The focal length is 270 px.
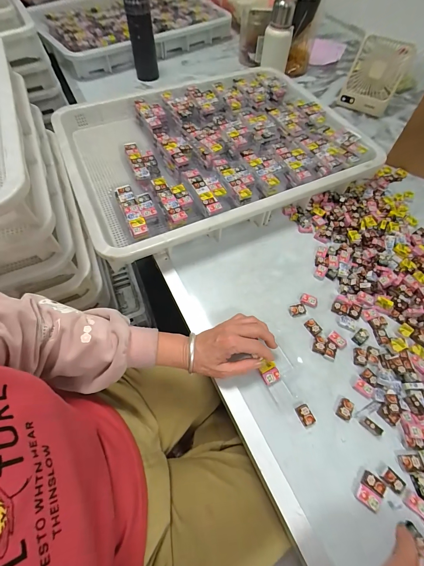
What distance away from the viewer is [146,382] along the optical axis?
0.460 m

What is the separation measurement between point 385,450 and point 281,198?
41.5 cm

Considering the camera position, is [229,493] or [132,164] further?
[132,164]

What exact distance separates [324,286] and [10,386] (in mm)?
461

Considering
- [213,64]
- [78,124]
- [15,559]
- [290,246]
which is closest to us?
[15,559]

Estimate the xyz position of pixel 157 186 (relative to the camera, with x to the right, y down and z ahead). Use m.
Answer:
(-0.103, -0.182, 0.506)

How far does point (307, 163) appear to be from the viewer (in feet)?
1.820

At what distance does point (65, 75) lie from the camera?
33.16 inches

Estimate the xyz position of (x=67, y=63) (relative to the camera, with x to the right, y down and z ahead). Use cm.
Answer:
(-44.5, -67.5, 82.7)

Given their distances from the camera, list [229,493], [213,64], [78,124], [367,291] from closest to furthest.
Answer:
[229,493] < [367,291] < [78,124] < [213,64]

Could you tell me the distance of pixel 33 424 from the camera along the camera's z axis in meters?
0.214

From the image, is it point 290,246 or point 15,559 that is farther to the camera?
point 290,246

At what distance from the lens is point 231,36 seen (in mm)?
1020

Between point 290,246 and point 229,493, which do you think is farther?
point 290,246

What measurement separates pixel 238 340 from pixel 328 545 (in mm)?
248

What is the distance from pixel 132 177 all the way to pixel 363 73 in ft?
2.346

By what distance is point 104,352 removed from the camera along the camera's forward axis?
1.101ft

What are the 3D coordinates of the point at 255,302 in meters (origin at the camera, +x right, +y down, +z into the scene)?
(0.077, 0.033, 0.470)

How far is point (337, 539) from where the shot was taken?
0.309 m

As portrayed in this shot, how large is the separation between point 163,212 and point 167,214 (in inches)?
1.07

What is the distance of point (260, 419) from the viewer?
37.3 centimetres

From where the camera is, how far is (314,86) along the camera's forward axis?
876 mm

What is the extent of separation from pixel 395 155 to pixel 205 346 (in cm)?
63.3
